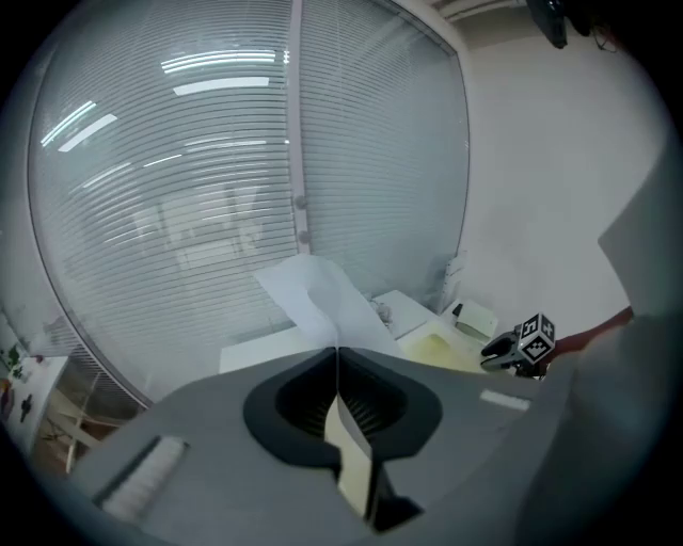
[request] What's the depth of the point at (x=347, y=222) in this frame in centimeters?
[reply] Approx. 56.9 cm.
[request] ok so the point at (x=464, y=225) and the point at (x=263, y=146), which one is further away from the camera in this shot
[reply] The point at (x=464, y=225).
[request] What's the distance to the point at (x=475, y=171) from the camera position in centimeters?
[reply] Approx. 82.6 cm.
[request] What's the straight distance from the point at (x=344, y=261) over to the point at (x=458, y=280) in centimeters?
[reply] Approx. 108.0 cm.
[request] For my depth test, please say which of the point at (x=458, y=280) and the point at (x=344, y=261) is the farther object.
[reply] The point at (x=458, y=280).
